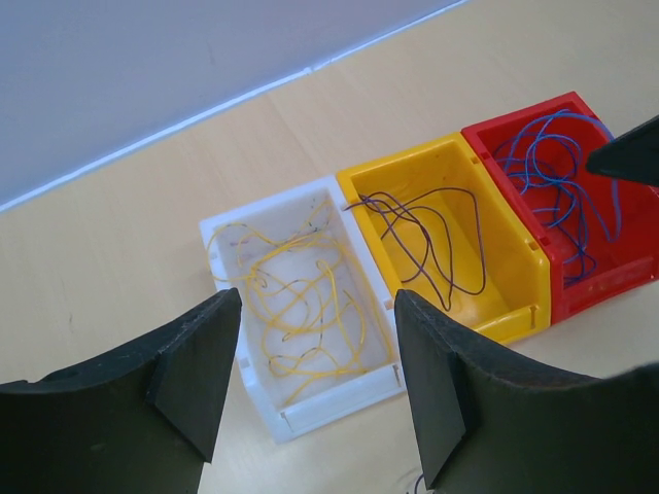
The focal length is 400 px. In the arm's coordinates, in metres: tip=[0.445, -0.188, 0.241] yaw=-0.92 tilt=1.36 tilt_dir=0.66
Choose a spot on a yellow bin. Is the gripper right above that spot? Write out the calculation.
Yellow bin: at (518, 293)
Spot straight below the gripper: (340, 387)
Offset right in the image ≈ 0.153 m
Offset up in the image ≈ 0.068 m
Image right, in the arm's axes = (cos(yaw), sin(yaw)) = (cos(-0.92), sin(-0.92)) = (0.606, -0.796)
Image up, in the arm's axes = (-sin(yaw), cos(yaw)) = (0.796, 0.606)
Move = offset right × image right + offset up × image up = 0.153 × (0.606, -0.796) + 0.068 × (0.796, 0.606) = (0.147, -0.081) m
Goal = tip + move = (0.445, -0.188) + (0.147, -0.081) = (0.592, -0.269) m
Distance to move = √(0.147² + (-0.081)²) = 0.168 m
Lined up (within 0.02 m)? 0.168 ≥ 0.02, so no
